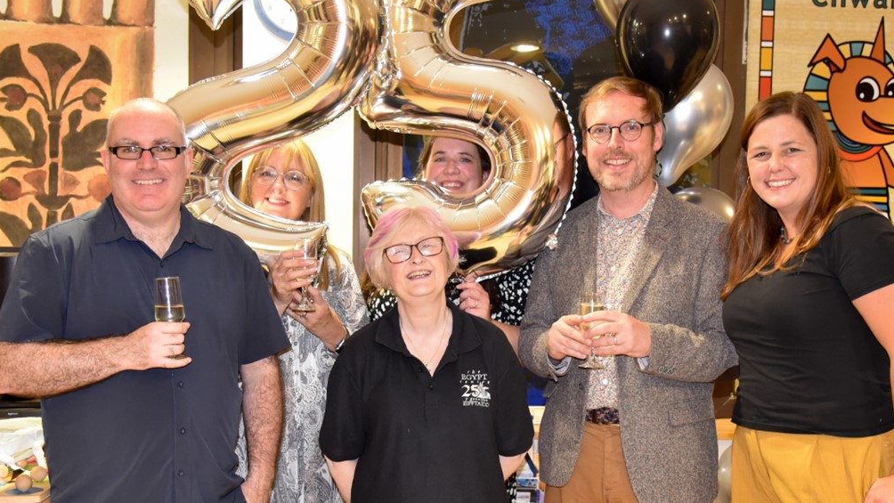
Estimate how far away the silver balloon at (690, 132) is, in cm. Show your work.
Edges: (733, 94), (657, 172)
Actual span ≈ 34.2 cm
Apparent span = sqrt((733 - 657)^2 + (172 - 94)^2) = 109 px
Focal length ≈ 810 px
Distance = focal length * actual span / apparent span = 810 * 34.2 / 109 = 254.1 cm
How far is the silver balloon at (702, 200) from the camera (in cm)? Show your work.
Edges: (678, 191), (732, 217)
Actual span ≈ 19.2 cm
Apparent span = sqrt((732 - 678)^2 + (217 - 191)^2) = 60 px
Distance = focal length * actual span / apparent span = 810 * 19.2 / 60 = 259.2 cm
